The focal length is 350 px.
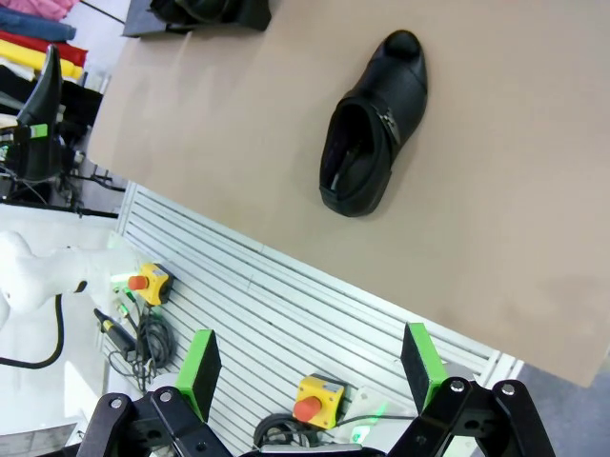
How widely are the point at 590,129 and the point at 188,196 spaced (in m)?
0.66

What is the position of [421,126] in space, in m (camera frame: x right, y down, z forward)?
(0.155, -0.145, 0.427)

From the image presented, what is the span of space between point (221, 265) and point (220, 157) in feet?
0.85

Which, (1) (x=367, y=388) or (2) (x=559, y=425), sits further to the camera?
(2) (x=559, y=425)

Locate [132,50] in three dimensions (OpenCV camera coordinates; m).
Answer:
(-0.465, -0.501, 0.767)

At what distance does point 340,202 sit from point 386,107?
124 mm

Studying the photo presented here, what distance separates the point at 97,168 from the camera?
2253mm

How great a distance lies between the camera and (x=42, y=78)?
1.552ft

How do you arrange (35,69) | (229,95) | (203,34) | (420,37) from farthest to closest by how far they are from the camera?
(35,69), (203,34), (229,95), (420,37)

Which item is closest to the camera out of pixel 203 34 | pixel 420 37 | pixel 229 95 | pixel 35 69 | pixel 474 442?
pixel 420 37

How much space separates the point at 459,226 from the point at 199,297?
59.2 cm

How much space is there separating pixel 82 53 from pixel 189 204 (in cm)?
159.0

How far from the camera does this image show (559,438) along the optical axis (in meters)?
0.92

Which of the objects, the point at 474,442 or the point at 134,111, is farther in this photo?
the point at 134,111

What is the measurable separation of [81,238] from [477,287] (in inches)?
44.99

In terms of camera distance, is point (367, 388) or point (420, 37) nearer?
point (420, 37)

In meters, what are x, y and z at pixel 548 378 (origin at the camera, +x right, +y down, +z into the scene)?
(0.919, 0.538, 0.997)

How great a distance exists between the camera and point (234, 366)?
71.8cm

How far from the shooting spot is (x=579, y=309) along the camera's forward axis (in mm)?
321

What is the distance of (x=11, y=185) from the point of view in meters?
2.48

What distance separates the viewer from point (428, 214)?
0.42 m

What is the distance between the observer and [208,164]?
1.953 ft

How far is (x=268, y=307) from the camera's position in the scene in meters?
0.68
